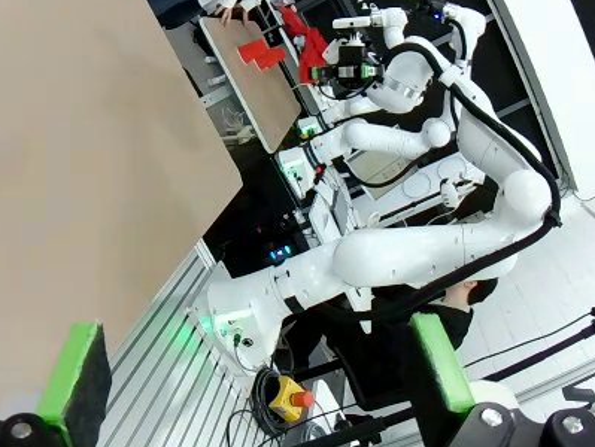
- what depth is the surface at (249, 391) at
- About 111.4 cm
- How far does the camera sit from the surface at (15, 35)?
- About 60.2 cm
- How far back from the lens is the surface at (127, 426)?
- About 72.5 cm
